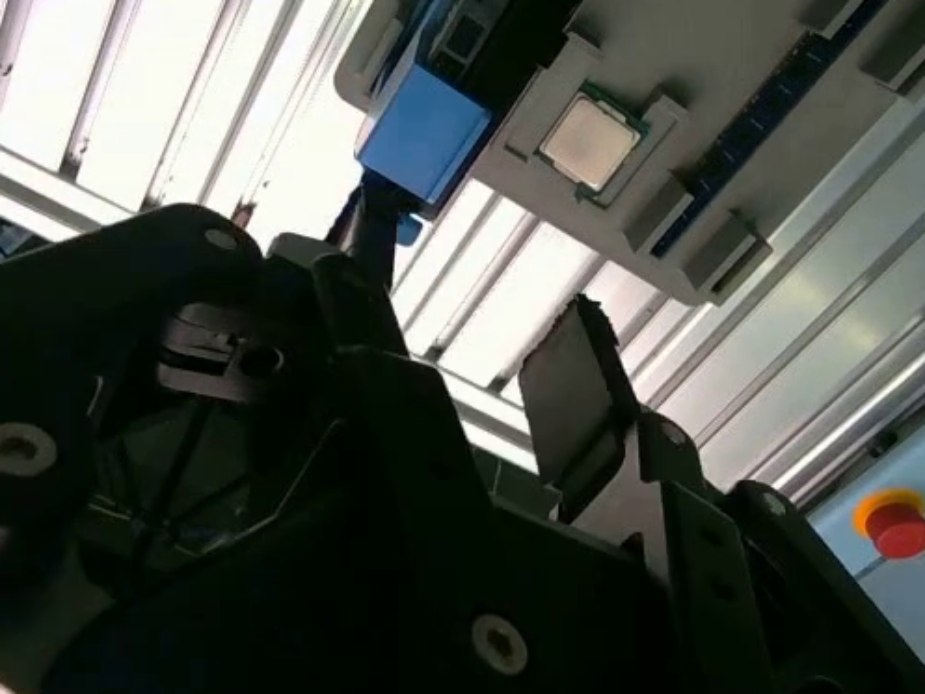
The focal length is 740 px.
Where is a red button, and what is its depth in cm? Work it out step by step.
Location: (898, 527)
Edge pixels: (886, 505), (912, 556)
Size in the image = √((912 - 886)² + (556 - 505)²) = 57 px
Real size ≈ 3.0 cm
Distance from the camera = focal length · real size / size in the image = 740 · 3.0 / 57 = 38.9 cm
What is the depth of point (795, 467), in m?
0.429
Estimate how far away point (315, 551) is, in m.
0.073
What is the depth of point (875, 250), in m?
0.355
